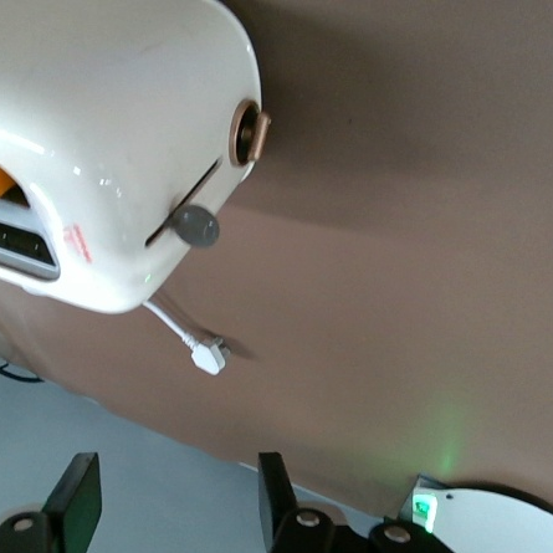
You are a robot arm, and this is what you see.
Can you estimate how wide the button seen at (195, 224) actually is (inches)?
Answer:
1.0
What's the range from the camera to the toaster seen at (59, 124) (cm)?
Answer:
19.8
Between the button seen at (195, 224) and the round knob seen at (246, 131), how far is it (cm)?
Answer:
9.0
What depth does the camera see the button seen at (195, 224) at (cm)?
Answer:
23.1
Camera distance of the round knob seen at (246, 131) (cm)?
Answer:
28.7
